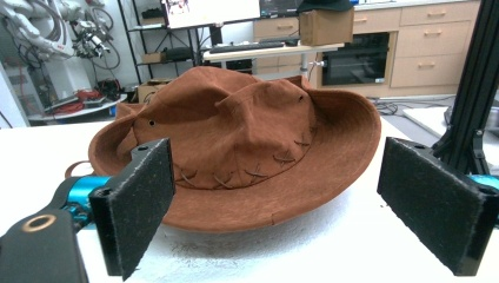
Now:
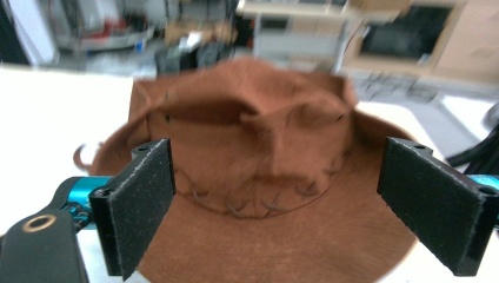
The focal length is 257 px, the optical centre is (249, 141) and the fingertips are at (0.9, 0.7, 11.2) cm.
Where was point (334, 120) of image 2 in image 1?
[297, 100]
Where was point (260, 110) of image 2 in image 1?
[230, 93]
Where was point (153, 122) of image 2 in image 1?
[139, 128]
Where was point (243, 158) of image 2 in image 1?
[222, 137]
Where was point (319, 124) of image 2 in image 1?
[284, 103]
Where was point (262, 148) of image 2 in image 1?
[237, 124]
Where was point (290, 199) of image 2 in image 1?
[270, 167]
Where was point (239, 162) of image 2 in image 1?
[219, 140]
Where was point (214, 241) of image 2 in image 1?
[207, 204]
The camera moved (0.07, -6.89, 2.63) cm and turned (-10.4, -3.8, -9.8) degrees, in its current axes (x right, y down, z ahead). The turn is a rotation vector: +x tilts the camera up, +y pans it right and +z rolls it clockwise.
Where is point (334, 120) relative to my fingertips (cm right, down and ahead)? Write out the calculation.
Same point in image 1: (297, 100)
Lens distortion: small
With the camera's turn undone = (297, 100) rotated by (10.4, 3.8, 9.8) degrees = (328, 60)
Disparity in y = 60 - 120 = -60 px
Pixels from centre = 60 - 141 = -81 px
Depth = (focal length · move down - pixels from centre · move ahead) / disparity = (257 · (-6.89) - (-81) · 2.63) / (-60) = (-1770.73 - (-213.03)) / (-60) = -1557.7 / (-60) = 26.0 cm
Right of the camera = (x - centre x) · depth / focal length = (334 - 249) · 26.0 / 257 = 8.6 cm
Down from the camera = (y - centre y) · depth / focal length = (120 - 141) · 26.0 / 257 = -2.1 cm
From the fingertips = (right, down, depth) - fingertips = (8.6, -2.1, 26.0) - (0.9, 0.7, 11.2) = (7.7, -2.8, 14.8) cm
If I closed now, would that point be between the fingertips? no
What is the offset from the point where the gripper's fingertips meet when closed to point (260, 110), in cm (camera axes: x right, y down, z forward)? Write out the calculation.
Same point in image 1: (230, 93)
Lens distortion: small
With the camera's turn undone = (230, 93) rotated by (10.4, 3.8, 9.8) degrees = (259, 42)
Disparity in y = 42 - 110 = -68 px
Pixels from centre = 42 - 141 = -99 px
Depth = (focal length · move down - pixels from centre · move ahead) / disparity = (257 · (-6.89) - (-99) · 2.63) / (-68) = (-1770.73 - (-260.37)) / (-68) = -1510.36 / (-68) = 22.2 cm
Right of the camera = (x - centre x) · depth / focal length = (260 - 249) · 22.2 / 257 = 1.0 cm
Down from the camera = (y - centre y) · depth / focal length = (110 - 141) · 22.2 / 257 = -2.7 cm
From the fingertips = (right, down, depth) - fingertips = (1.0, -2.7, 22.2) - (0.9, 0.7, 11.2) = (0.1, -3.4, 11.0) cm
If I closed now, would that point be between the fingertips? no
